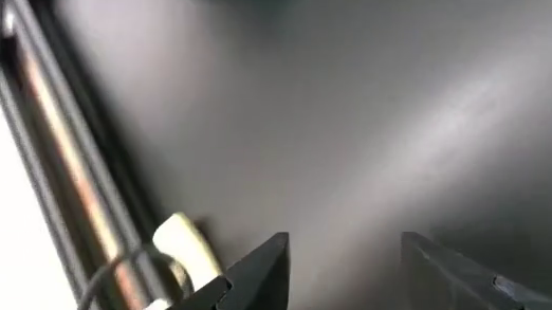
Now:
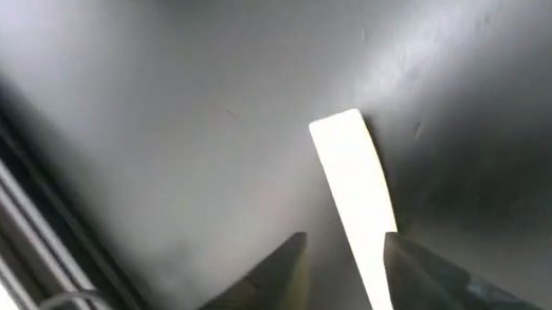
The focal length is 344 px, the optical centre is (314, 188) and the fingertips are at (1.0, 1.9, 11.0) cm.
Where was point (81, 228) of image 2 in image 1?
[145, 209]
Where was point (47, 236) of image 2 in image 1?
[117, 211]
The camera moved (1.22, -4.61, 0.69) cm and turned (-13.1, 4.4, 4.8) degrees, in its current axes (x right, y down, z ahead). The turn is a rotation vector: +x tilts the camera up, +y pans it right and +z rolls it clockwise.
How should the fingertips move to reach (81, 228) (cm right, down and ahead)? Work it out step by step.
Match in image 1: (145, 209)
Lens distortion: small
Without the rotation = (145, 209) rotated by (13.1, -4.4, -4.8) degrees = (108, 145)
Disparity in y = 145 − 228 = -83 px
Pixels from centre = 145 − 188 = -43 px
Depth = (focal length × move down − pixels from centre × move ahead) ÷ disparity = (344 × (-4.61) − (-43) × 0.69) ÷ (-83) = (-1585.84 − (-29.67)) ÷ (-83) = -1556.17 ÷ (-83) = 18.7 cm
Right of the camera ≈ -12.8 cm
Down from the camera ≈ 2.2 cm
From the fingertips = (right, down, depth) − fingertips = (-12.8, 2.2, 18.7) − (1.0, 1.9, 11.0) = (-13.8, 0.3, 7.7) cm
Between the fingers? no
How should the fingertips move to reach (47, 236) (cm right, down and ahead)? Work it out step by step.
Match in image 1: (117, 211)
Lens distortion: small
Without the rotation = (117, 211) rotated by (13.1, -4.4, -4.8) degrees = (78, 150)
Disparity in y = 150 − 236 = -86 px
Pixels from centre = 150 − 188 = -38 px
Depth = (focal length × move down − pixels from centre × move ahead) ÷ disparity = (344 × (-4.61) − (-38) × 0.69) ÷ (-86) = (-1585.84 − (-26.22)) ÷ (-86) = -1559.62 ÷ (-86) = 18.1 cm
Right of the camera ≈ -14.3 cm
Down from the camera ≈ 2.6 cm
From the fingertips = (right, down, depth) − fingertips = (-14.3, 2.6, 18.1) − (1.0, 1.9, 11.0) = (-15.3, 0.7, 7.1) cm
Between the fingers? no
